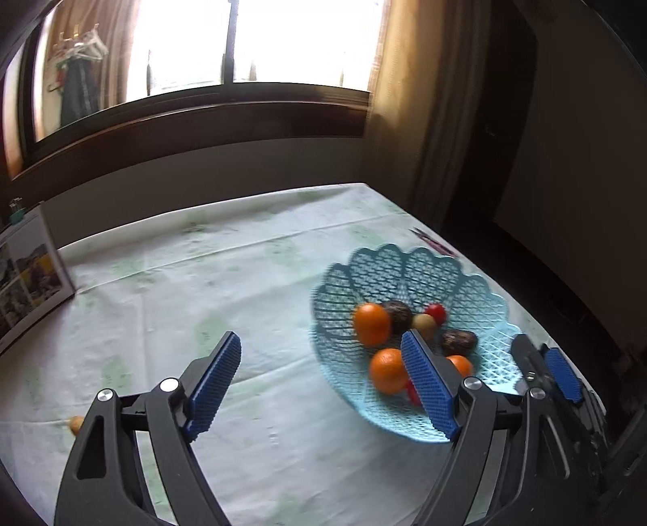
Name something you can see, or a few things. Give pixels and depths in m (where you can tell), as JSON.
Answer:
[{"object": "blurred big orange", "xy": [387, 371], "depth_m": 0.175}, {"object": "light blue lattice basket", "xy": [409, 263], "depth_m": 0.282}, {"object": "photo board", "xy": [28, 274]}]

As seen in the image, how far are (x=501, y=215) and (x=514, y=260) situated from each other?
519mm

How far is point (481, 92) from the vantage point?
0.896 meters

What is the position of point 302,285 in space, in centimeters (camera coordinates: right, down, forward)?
(-2.2, 2.2, 29.4)

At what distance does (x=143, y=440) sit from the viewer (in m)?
0.131

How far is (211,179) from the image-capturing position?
0.617 meters

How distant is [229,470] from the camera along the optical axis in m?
0.133

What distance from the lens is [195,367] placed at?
8.0 cm

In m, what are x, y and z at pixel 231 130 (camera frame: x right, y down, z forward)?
(-0.241, -0.371, 0.570)

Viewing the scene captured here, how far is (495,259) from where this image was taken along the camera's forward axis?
163.5cm

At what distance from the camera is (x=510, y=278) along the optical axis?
1.509m

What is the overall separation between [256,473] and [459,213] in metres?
1.891

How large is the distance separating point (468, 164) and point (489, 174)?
42.1 centimetres

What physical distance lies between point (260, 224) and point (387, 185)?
610mm

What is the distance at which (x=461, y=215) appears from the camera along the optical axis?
1635mm

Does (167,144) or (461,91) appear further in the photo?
(461,91)

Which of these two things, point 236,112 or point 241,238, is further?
point 236,112

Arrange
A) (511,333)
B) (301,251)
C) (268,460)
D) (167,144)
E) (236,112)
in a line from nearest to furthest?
(268,460) < (511,333) < (301,251) < (167,144) < (236,112)
